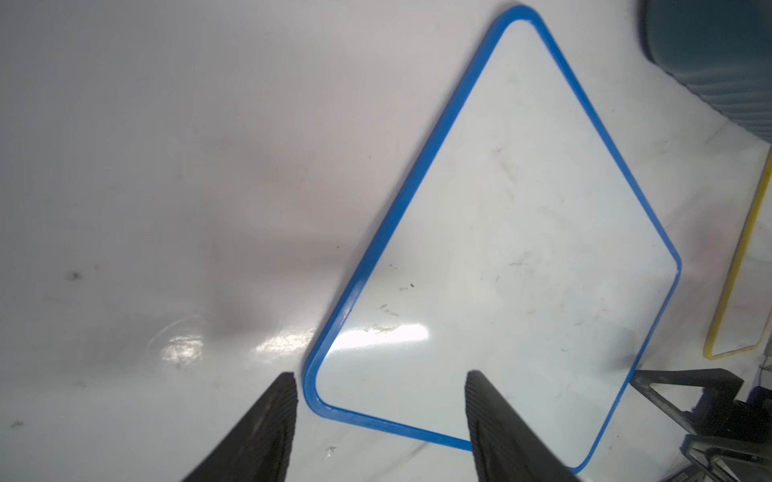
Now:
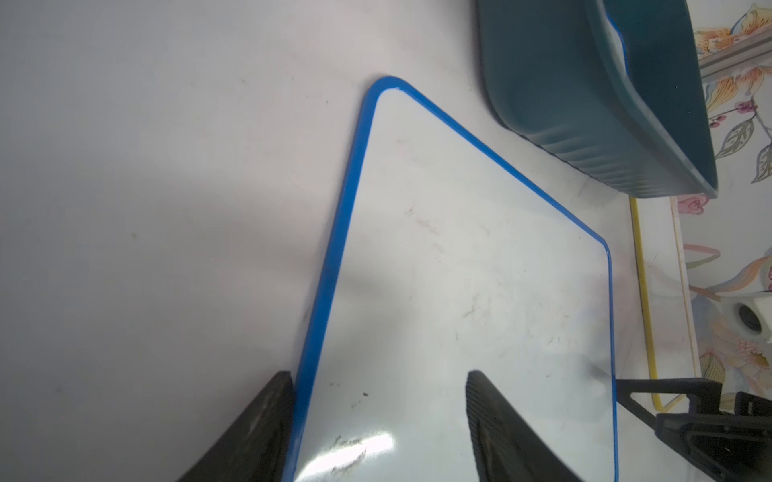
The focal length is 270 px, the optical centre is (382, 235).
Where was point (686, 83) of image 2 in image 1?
out of view
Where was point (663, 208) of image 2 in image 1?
out of view
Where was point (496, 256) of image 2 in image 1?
[600, 199]
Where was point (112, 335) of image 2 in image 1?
[350, 223]
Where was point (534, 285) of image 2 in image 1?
[627, 229]
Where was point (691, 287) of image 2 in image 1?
out of view
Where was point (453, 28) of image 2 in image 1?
out of view
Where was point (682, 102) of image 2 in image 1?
out of view
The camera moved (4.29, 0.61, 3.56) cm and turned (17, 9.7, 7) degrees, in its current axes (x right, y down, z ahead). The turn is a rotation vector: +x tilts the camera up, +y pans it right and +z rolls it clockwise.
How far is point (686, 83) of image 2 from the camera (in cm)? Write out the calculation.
Same point in image 1: out of view, so can't triangulate
Estimated depth ≈ 32.8 cm
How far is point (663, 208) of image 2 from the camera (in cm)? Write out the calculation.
Same point in image 1: out of view, so can't triangulate
Estimated depth ≈ 43.6 cm
